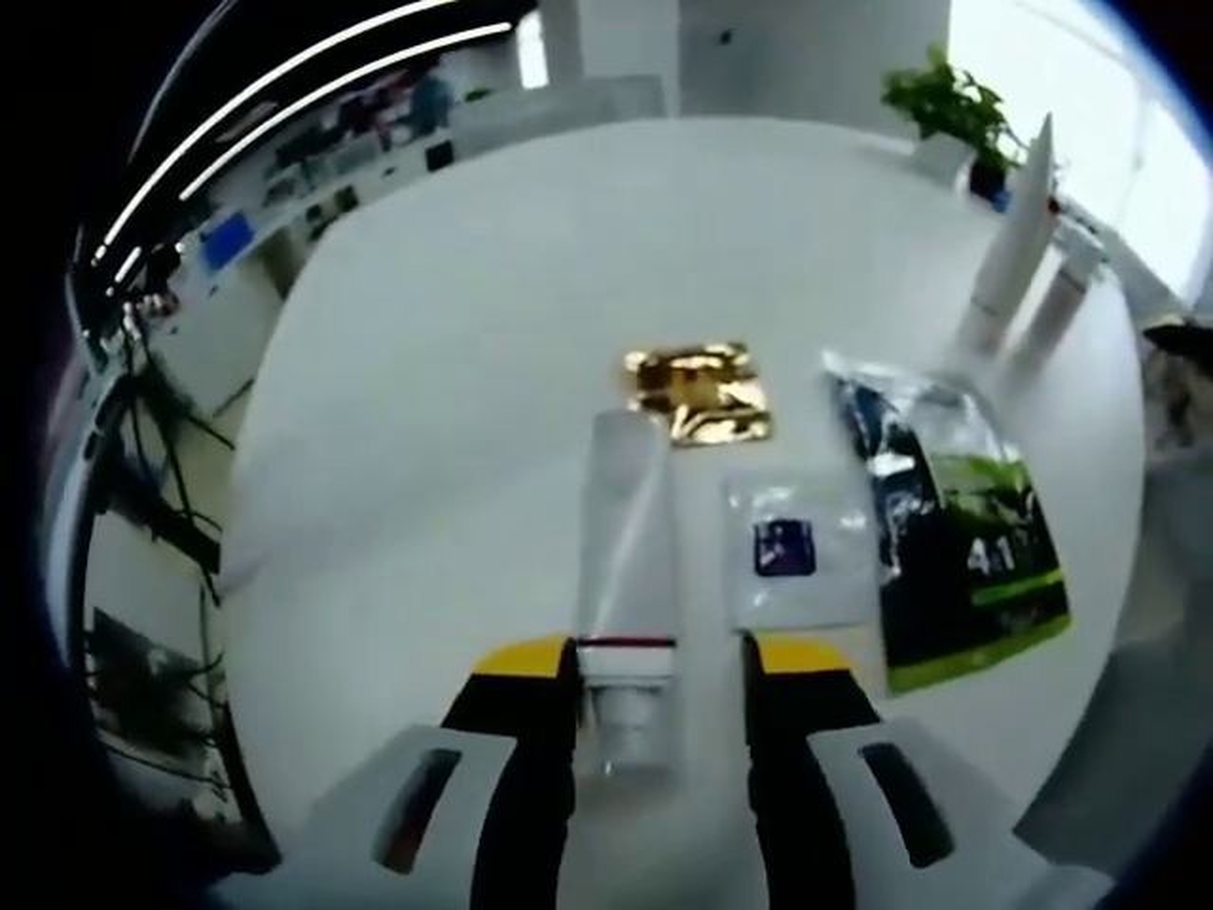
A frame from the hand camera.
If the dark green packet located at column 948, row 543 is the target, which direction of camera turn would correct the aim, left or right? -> right
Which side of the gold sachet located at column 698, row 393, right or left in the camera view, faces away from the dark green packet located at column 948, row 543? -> left
